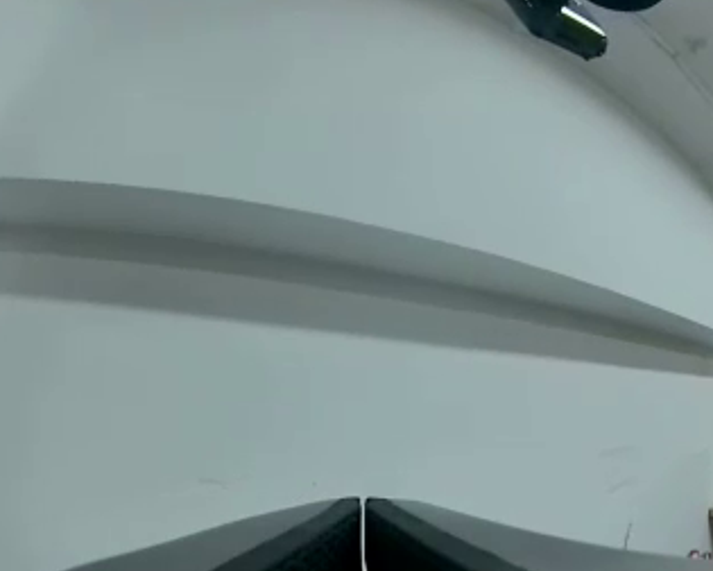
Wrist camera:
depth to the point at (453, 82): 98 centimetres
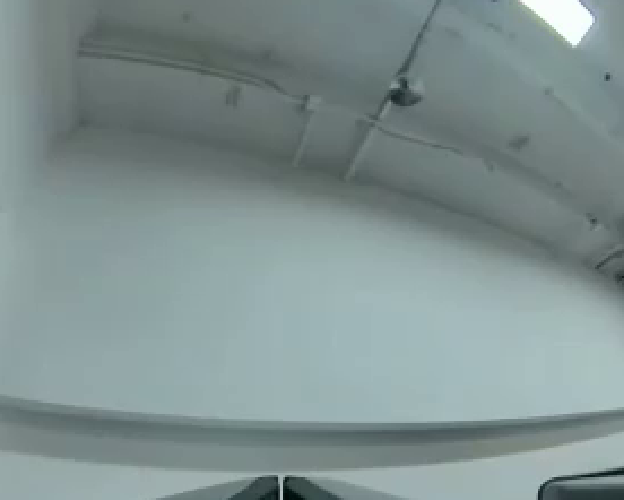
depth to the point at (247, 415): 103 centimetres
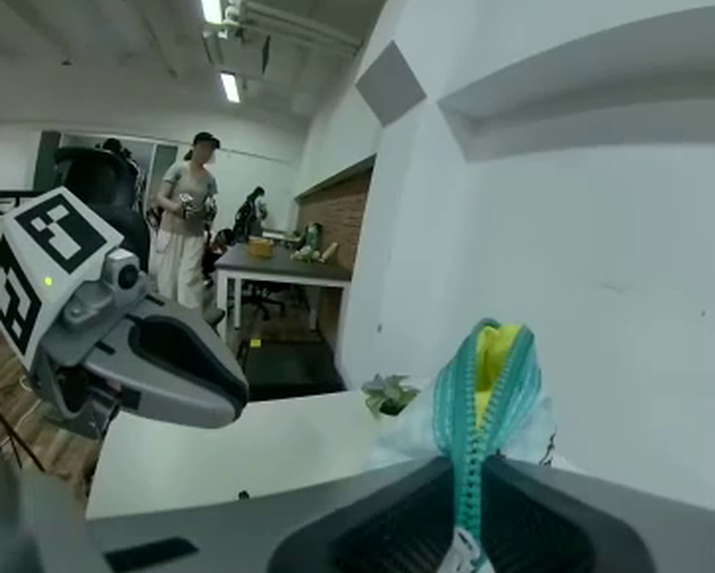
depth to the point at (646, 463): 28 centimetres
